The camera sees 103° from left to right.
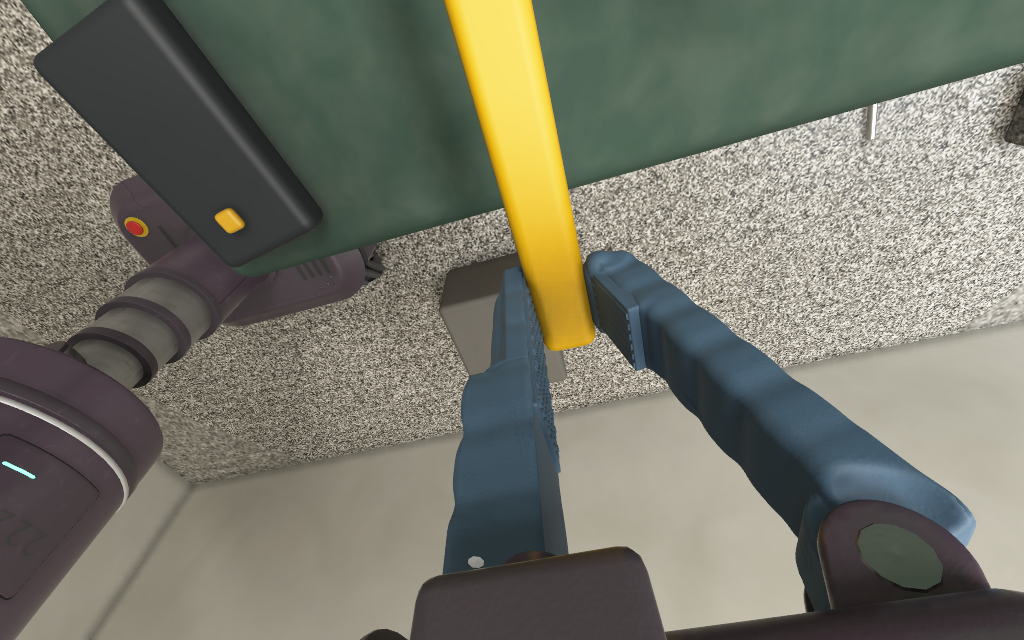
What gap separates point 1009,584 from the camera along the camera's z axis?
2.964 feet

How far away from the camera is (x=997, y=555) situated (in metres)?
0.946

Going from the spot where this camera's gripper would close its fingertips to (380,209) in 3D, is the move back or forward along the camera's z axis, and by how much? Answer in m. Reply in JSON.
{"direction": "forward", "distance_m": 0.170}

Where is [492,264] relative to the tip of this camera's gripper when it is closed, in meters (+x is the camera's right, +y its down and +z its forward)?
(-0.067, -0.147, 0.983)

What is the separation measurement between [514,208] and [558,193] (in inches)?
0.69

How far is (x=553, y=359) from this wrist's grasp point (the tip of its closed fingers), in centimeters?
98.4

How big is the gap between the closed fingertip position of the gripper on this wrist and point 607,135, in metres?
0.206

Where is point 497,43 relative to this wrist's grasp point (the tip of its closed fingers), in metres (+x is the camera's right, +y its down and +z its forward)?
(-0.015, -0.073, -0.076)

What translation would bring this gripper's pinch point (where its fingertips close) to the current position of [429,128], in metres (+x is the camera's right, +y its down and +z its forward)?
(-0.078, -0.143, 0.131)

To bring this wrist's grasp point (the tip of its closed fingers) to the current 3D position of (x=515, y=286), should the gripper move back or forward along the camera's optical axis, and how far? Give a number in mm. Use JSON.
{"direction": "back", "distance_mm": 25}

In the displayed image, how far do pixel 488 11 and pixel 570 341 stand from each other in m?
0.132

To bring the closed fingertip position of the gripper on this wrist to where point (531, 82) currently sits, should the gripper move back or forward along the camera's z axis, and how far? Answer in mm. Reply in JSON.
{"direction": "back", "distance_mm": 69}

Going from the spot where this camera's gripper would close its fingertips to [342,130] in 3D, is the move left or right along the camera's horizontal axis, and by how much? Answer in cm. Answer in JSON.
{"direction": "left", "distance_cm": 14.8}

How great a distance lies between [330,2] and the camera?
0.286m

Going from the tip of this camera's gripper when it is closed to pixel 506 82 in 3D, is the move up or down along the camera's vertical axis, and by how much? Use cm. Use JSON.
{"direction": "up", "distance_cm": 6.5}

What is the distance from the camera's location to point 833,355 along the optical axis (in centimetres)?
147.4

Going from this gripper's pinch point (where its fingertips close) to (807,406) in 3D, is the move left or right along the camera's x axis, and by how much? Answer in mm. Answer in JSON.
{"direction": "right", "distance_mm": 58}

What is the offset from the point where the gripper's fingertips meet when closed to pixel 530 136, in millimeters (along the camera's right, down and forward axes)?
(-4, -52, -60)

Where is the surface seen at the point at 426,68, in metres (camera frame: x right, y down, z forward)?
(-0.064, -0.189, 0.310)
